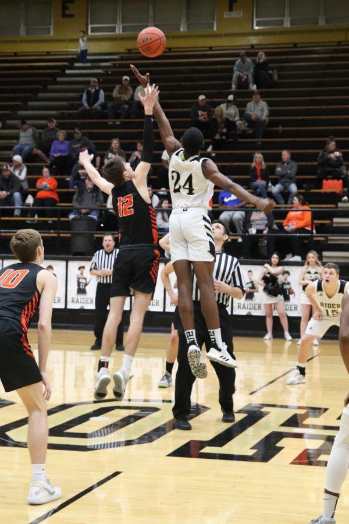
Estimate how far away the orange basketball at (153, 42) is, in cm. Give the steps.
Endpoints: (151, 26), (151, 58)
Actual span ~ 30.0 cm
Span in the image = 58 - 26 = 32 px
Focal length ~ 780 px
Depth = focal length * actual span / span in the image = 780 * 30.0 / 32 = 731.2 cm
